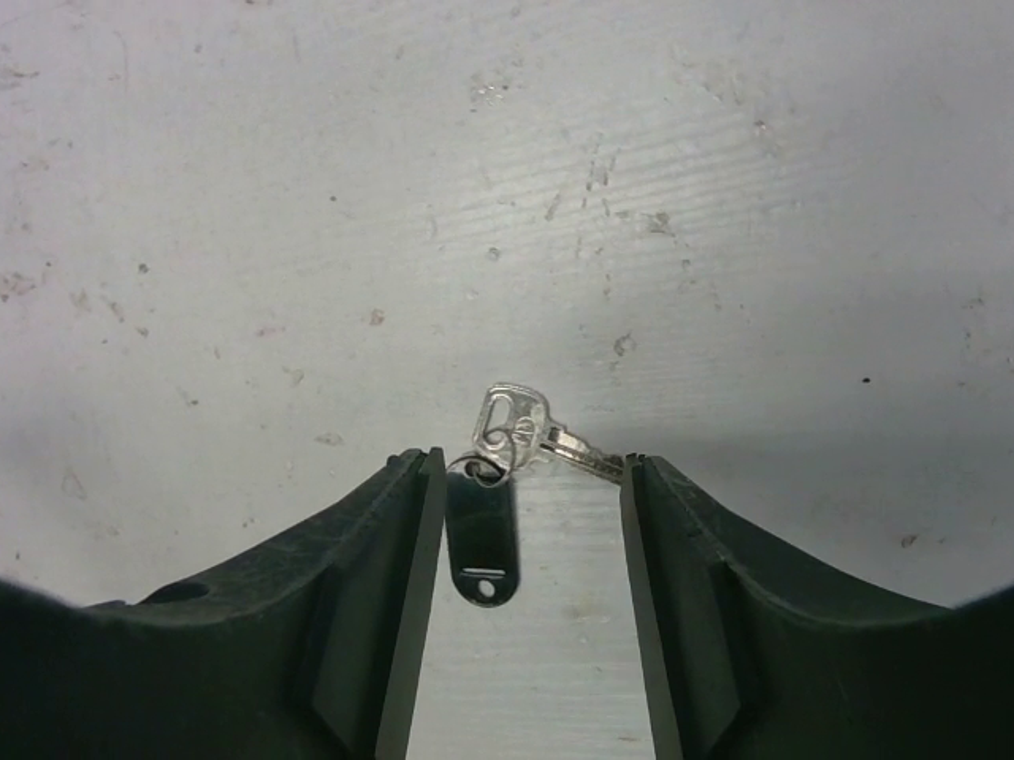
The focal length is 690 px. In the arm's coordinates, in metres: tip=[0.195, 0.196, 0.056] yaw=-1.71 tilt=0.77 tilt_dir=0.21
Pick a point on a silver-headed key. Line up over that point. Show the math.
Silver-headed key: pixel (523, 436)
Going straight down, the gripper lands at: (589, 415)
Error right in the image ≈ -0.020 m
Error up in the image ≈ -0.008 m
Image right, in the arm's axes = (cos(yaw), sin(yaw)) = (cos(-1.71), sin(-1.71)) = (-0.139, -0.990)
Image up, in the arm's axes = (-sin(yaw), cos(yaw)) = (0.990, -0.139)
Move = error right × image right + error up × image up = -0.020 × (-0.139, -0.990) + (-0.008) × (0.990, -0.139) = (-0.005, 0.021) m
New position = tip + move = (0.195, 0.196) + (-0.005, 0.021) = (0.190, 0.217) m
Distance to move = √((-0.005)² + 0.021²) = 0.022 m
Already lined up (within 0.02 m)? 0.022 ≥ 0.02, so no
